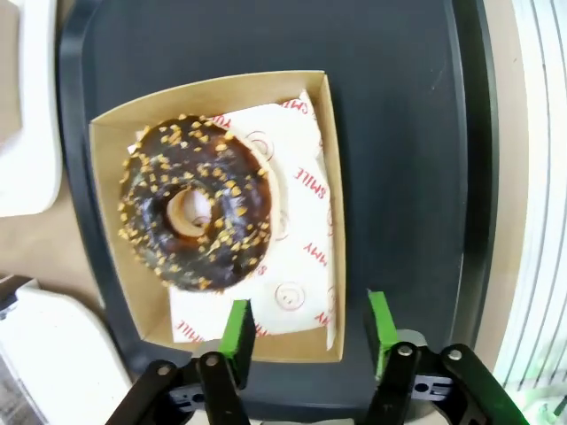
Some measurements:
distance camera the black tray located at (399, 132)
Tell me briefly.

Somewhere near 15.6 cm.

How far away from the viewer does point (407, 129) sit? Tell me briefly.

15.5 cm from the camera.

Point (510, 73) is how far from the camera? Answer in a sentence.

That's 13.1 cm.

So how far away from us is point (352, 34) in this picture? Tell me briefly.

Close to 14.6 cm.

